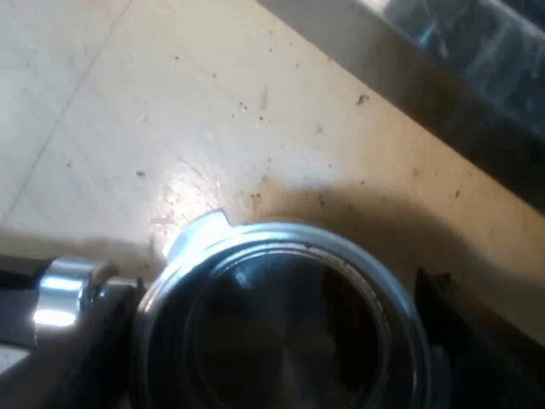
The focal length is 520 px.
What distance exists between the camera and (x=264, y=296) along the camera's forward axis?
0.129m

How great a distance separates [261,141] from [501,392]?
0.274ft

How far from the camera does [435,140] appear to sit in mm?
130

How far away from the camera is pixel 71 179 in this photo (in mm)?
147

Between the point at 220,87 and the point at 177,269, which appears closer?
the point at 177,269

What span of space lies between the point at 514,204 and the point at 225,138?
0.246 ft

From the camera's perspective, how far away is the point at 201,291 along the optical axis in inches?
4.85

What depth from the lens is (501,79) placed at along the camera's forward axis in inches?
2.98

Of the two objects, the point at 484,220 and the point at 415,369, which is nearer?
the point at 415,369

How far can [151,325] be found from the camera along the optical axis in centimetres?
10.2

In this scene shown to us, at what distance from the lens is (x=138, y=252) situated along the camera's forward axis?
146 mm

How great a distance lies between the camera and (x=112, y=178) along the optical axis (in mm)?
145

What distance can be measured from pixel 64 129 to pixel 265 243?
0.073 m

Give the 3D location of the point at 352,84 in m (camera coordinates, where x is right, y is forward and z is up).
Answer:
(0.018, 0.131, 0.033)

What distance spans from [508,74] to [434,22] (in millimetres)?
13

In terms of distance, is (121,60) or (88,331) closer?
(88,331)

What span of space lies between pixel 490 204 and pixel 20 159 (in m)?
0.128

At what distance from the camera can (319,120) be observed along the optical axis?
0.439 feet

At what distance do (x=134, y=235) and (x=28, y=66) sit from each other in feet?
0.181

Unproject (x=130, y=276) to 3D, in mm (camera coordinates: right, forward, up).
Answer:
(-42, 147, -18)

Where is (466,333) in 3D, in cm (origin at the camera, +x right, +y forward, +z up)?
(3.2, 9.0, -2.1)
